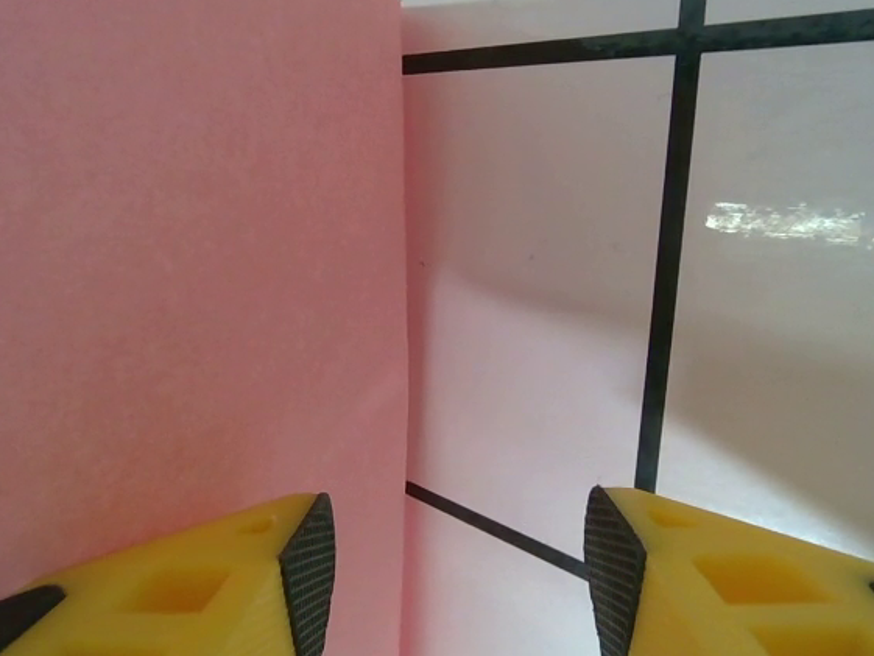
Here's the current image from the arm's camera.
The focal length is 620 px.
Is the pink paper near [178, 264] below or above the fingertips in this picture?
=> above
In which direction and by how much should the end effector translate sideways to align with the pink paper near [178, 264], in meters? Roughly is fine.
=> left by 0.04 meters
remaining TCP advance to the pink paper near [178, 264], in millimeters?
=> around 8 millimeters
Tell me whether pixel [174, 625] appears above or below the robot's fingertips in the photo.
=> below
